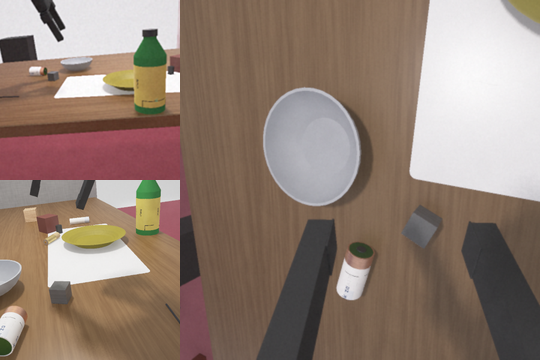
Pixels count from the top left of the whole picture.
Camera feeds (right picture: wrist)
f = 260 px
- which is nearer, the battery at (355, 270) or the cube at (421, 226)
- Looks like the cube.
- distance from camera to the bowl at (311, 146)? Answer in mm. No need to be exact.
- Approximately 325 millimeters.
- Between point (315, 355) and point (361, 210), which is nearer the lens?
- Point (361, 210) is nearer the lens.
